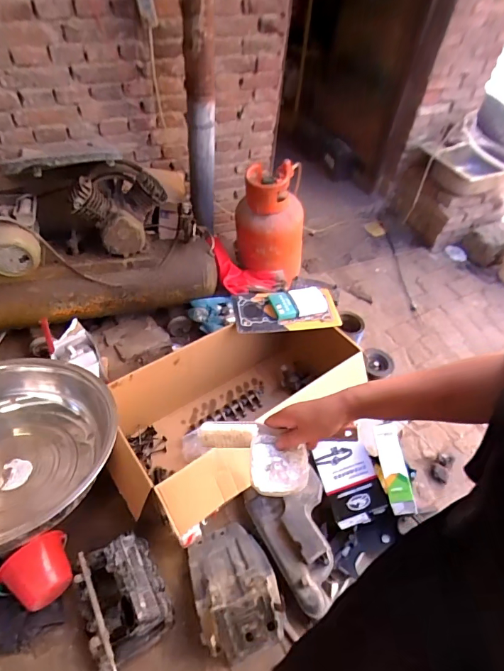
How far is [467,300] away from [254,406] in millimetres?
1356

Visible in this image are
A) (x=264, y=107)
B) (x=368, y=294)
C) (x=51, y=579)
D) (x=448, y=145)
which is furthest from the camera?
(x=448, y=145)

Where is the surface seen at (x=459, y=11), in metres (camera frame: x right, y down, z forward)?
(0.904, -1.411, 1.759)

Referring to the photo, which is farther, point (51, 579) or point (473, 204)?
point (473, 204)

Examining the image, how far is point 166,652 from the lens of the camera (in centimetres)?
109.2

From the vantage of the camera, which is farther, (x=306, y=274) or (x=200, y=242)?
(x=306, y=274)

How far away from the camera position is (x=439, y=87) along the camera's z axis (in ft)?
6.804

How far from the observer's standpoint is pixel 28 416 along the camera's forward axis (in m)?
1.277

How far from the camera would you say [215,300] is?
1799 mm

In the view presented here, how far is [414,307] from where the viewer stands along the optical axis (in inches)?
83.54

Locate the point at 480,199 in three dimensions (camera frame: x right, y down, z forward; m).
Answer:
(1.314, -0.783, 2.325)

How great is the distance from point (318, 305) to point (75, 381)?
2.924 ft

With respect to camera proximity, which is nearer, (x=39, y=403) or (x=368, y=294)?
(x=39, y=403)

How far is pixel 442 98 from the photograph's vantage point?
213.9cm

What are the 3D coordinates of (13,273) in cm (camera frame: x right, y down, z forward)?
(-82.1, -21.3, 138.7)

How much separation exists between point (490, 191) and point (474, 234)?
0.245 metres

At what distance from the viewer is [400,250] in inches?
97.03

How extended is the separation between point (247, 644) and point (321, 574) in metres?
0.271

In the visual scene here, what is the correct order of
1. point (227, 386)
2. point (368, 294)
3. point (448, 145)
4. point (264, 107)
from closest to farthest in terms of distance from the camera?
1. point (227, 386)
2. point (264, 107)
3. point (368, 294)
4. point (448, 145)

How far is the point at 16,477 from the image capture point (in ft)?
3.687

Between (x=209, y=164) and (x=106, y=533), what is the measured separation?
1.531 metres

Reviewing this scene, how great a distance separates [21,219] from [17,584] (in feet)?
3.676

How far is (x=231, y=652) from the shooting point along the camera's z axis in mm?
1088
